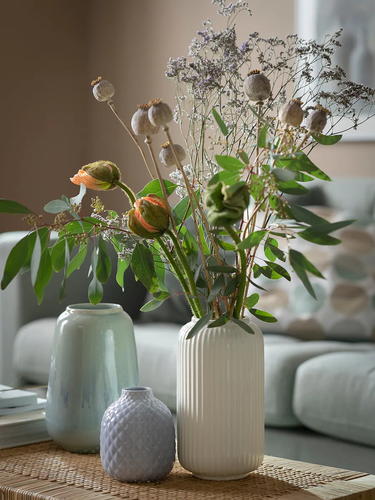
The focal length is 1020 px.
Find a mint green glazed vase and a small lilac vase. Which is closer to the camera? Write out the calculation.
Mint green glazed vase: pixel (88, 372), depth ≈ 142.3 cm
Small lilac vase: pixel (137, 437), depth ≈ 127.7 cm
Comparison: 127.7 < 142.3
Closer: small lilac vase
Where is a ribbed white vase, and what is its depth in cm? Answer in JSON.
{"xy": [220, 401], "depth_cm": 126.3}
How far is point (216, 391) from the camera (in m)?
1.265
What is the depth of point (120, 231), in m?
1.318
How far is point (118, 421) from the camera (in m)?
1.285
